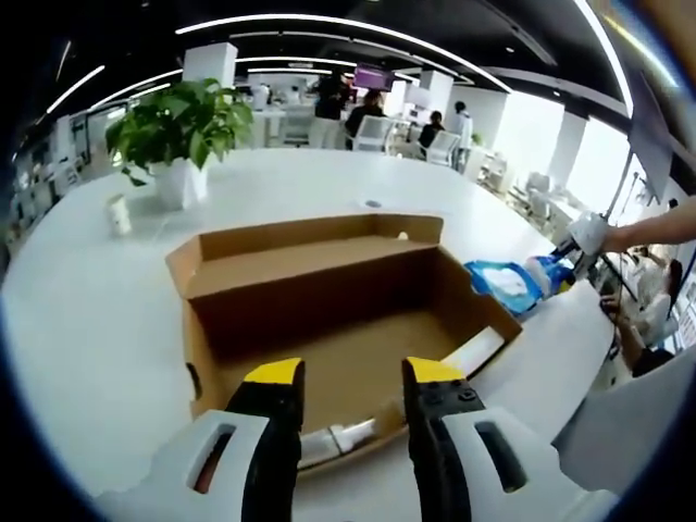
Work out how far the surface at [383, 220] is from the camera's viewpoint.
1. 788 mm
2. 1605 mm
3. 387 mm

3. 387 mm

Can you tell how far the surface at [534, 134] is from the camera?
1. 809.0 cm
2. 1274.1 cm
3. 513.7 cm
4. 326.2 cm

4. 326.2 cm

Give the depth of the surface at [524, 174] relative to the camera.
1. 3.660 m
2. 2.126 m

1. 3.660 m

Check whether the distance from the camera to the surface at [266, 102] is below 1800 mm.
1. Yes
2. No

2. No

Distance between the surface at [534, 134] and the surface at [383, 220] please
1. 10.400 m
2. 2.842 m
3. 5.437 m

3. 5.437 m

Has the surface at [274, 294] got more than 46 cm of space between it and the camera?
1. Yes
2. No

2. No

